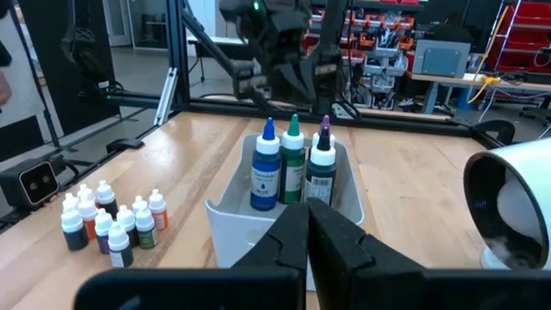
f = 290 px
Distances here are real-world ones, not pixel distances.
How far do you reckon the spot at pixel 212,190 is from the spot at pixel 287,232? Roughly is fine. Use a full sentence. -> The spot at pixel 287,232 lies at a distance from the spot at pixel 212,190 of about 0.4 m.
Estimate the camera's range to the spot at pixel 494,66. Roughly is fine. Use a full sentence. -> The z-distance from the camera to the spot at pixel 494,66 is 3.6 m.
Estimate the distance between the camera and the spot at pixel 375,32. Roughly is fine. Use a full sentence. -> The camera is separated from the spot at pixel 375,32 by 2.1 m.
I need to know: is the spot at pixel 287,305 nearer the camera than the spot at pixel 212,190 is? Return a boolean. -> true
From this vantage point, how far off is the spot at pixel 155,16? Roughly is fine. Use a full sentence. -> The picture puts the spot at pixel 155,16 at a depth of 4.7 m.
I want to know how far the spot at pixel 153,32 is from the camera. Roughly is fine. Use a full sentence. -> Along the camera's viewing axis, the spot at pixel 153,32 is 4.8 m out.
